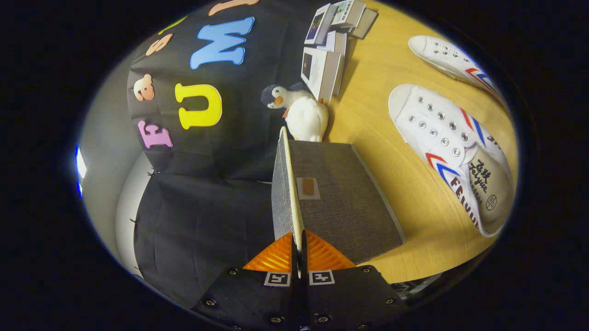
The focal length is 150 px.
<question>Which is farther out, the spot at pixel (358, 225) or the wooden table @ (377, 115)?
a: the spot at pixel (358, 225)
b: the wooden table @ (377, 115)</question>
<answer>b: the wooden table @ (377, 115)</answer>
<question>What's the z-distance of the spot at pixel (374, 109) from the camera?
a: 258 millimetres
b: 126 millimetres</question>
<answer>a: 258 millimetres</answer>
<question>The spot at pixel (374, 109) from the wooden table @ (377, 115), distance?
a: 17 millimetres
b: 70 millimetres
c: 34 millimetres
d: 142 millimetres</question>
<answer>a: 17 millimetres</answer>
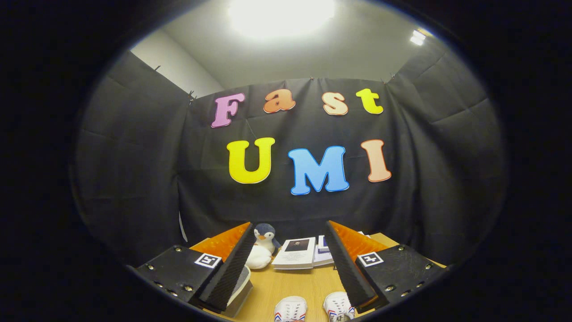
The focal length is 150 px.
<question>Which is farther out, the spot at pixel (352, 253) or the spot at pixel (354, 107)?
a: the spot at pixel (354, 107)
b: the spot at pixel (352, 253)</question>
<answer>a: the spot at pixel (354, 107)</answer>
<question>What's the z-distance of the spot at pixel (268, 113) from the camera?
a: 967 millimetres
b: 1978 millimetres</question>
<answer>a: 967 millimetres</answer>
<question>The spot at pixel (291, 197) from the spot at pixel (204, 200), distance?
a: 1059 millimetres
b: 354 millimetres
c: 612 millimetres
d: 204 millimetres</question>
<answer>c: 612 millimetres</answer>
